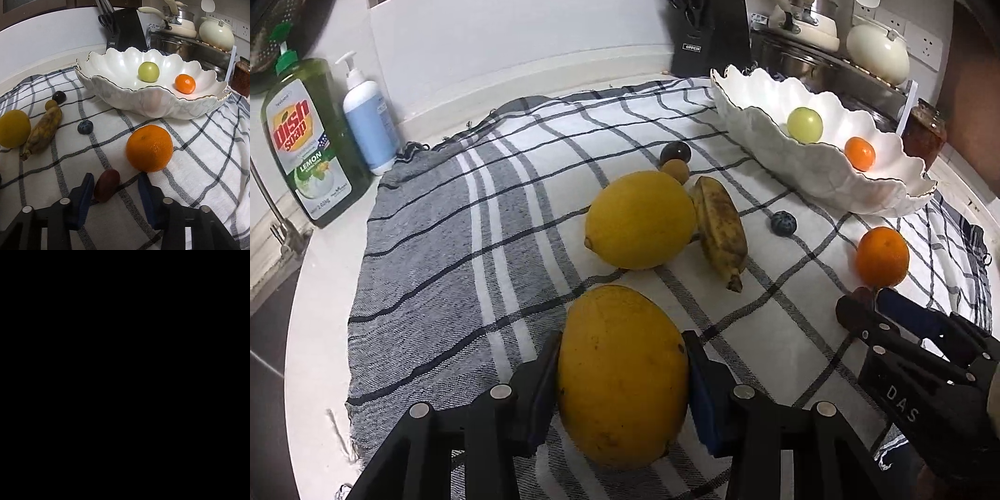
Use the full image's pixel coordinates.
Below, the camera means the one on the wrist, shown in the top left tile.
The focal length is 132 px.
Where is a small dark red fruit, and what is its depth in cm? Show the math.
Pixel: (106, 187)
Endpoints: (97, 181), (115, 190)
Span in the image = √((115 − 97)² + (190 − 181)²) = 20 px
Actual span ≈ 1.8 cm
Depth = focal length × actual span / span in the image = 132 × 1.8 / 20 = 11.9 cm
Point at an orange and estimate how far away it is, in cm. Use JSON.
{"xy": [149, 148], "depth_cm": 11.0}
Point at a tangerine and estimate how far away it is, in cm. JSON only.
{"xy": [184, 83], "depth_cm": 21.7}
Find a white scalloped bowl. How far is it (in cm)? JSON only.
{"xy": [148, 105], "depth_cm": 13.6}
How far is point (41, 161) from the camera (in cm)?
14.4
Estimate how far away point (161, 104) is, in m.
0.126
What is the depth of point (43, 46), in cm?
34.3
